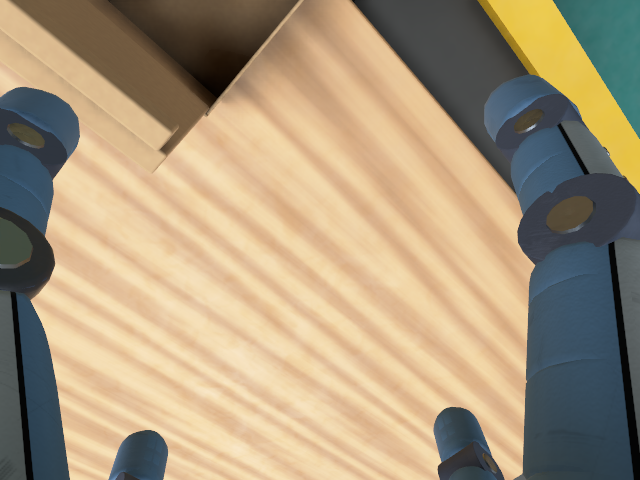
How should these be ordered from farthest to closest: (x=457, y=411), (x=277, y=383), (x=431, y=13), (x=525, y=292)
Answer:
1. (x=277, y=383)
2. (x=525, y=292)
3. (x=431, y=13)
4. (x=457, y=411)

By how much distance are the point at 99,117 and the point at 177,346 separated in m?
0.447

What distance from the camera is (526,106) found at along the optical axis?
0.094m

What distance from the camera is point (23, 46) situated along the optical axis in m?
0.198

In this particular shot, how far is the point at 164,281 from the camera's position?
54.8 cm

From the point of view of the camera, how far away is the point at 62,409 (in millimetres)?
634

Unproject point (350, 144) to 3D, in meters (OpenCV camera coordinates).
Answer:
(0.036, -0.112, 0.486)

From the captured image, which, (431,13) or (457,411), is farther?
(431,13)

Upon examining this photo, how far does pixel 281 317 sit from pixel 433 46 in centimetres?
39.7

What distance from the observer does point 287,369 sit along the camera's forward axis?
63.6cm

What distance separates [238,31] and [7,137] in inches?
15.41

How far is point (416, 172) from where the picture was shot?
0.508m

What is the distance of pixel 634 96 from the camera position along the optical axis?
130.6 centimetres

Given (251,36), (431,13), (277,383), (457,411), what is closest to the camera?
(457,411)

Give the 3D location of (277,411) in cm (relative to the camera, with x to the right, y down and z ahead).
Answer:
(-6.9, 28.0, 67.6)

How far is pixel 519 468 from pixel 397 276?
53.2cm

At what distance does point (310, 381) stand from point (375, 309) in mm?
164

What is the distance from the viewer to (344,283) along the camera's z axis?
57.3cm

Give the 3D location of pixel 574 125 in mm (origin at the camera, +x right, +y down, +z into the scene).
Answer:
(49, -22, 80)

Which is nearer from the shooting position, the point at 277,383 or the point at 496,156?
the point at 496,156

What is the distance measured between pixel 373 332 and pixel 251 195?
0.277m

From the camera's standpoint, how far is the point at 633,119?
4.396ft

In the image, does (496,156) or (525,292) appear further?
(525,292)
